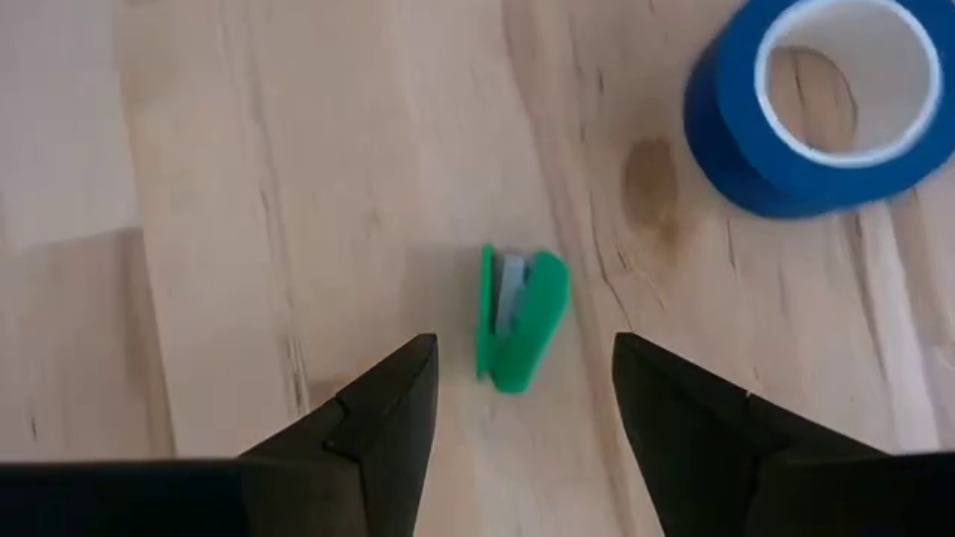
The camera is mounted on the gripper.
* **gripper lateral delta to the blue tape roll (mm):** 61 to the right
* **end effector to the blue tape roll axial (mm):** 22
